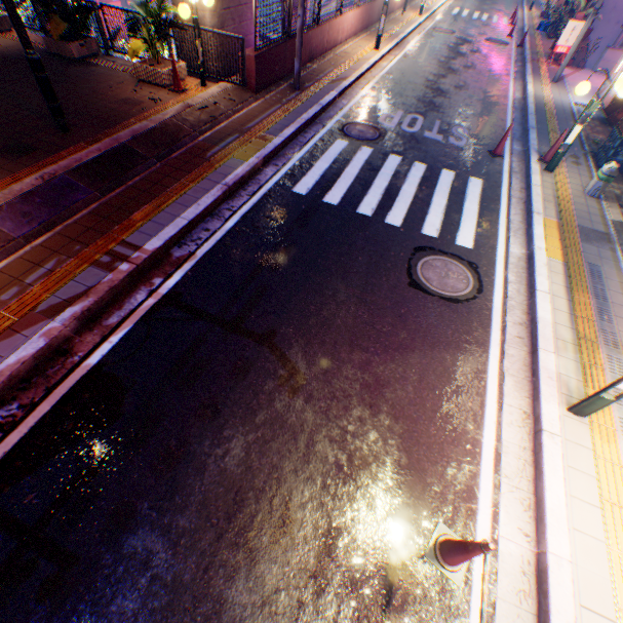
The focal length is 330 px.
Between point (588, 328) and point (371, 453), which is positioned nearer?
point (371, 453)

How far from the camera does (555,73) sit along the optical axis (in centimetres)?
1464

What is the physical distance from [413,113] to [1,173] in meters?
11.4

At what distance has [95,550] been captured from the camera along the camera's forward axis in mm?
3081

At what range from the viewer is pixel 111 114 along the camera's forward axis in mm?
8104

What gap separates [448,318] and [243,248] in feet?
12.4

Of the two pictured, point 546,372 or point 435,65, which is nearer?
point 546,372

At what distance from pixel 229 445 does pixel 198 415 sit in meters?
0.56

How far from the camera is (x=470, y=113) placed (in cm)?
1197

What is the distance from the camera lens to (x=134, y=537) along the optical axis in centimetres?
318

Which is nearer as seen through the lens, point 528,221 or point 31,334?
point 31,334

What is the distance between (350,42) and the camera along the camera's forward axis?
15.8 metres

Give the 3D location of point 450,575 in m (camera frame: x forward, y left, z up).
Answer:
(3.26, -1.39, -2.65)

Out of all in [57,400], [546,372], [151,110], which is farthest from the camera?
[151,110]

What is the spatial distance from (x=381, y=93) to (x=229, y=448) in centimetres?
1329

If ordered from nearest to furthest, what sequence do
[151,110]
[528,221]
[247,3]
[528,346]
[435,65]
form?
1. [528,346]
2. [528,221]
3. [151,110]
4. [247,3]
5. [435,65]

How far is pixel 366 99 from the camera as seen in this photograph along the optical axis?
11.8 meters

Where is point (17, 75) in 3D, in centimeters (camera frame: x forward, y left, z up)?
(901, 806, 646)

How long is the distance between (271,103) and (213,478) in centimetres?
1046

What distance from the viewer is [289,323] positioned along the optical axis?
5085mm

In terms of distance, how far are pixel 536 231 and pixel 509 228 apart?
0.52 metres

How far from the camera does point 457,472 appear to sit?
3.94 metres

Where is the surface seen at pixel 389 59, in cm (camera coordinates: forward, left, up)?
(1544, -358, 1160)
